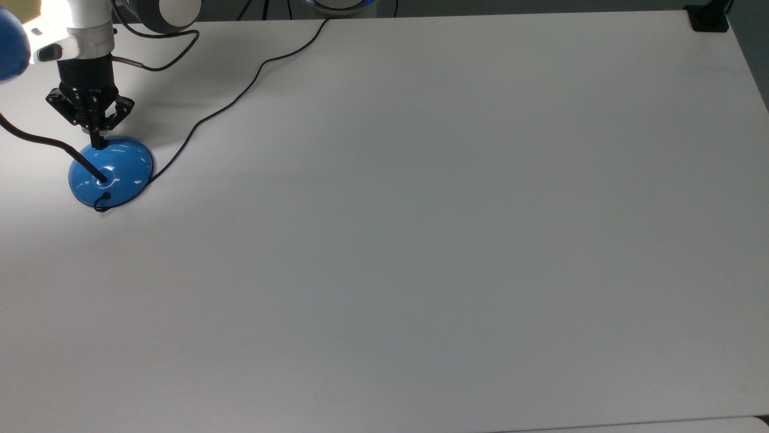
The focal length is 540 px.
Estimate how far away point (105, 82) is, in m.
0.813
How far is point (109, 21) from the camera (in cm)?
76.4
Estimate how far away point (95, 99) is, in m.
0.832
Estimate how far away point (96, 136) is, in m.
0.888
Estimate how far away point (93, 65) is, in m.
0.783
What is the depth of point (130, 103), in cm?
86.4
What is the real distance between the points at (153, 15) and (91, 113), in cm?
24.4
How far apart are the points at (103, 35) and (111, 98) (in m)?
0.111
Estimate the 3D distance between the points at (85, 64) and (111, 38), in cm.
5.2
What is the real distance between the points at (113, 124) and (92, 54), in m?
0.136
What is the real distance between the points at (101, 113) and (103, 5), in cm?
18.0
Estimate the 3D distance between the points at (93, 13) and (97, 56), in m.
0.062
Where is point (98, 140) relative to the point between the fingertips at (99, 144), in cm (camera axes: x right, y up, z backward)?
0.8, 0.4, 1.9
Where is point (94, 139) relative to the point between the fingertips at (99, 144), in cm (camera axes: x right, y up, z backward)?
0.2, 0.5, 2.1
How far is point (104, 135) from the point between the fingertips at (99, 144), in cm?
2.8
